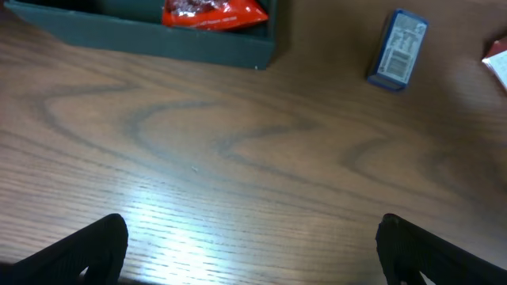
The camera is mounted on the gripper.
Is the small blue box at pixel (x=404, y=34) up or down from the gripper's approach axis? up
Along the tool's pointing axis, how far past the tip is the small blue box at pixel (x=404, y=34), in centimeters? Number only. 21.8
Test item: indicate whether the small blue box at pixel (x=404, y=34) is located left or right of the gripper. right
